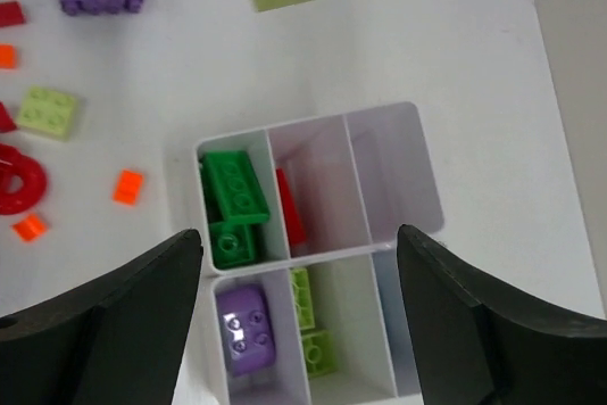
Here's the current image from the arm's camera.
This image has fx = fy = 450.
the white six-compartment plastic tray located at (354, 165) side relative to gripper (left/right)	right
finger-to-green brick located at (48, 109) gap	10.6 inches
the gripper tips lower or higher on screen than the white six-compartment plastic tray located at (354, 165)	lower
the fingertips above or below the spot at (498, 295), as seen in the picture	above
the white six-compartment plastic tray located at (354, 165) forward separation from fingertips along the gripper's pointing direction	4.9 inches
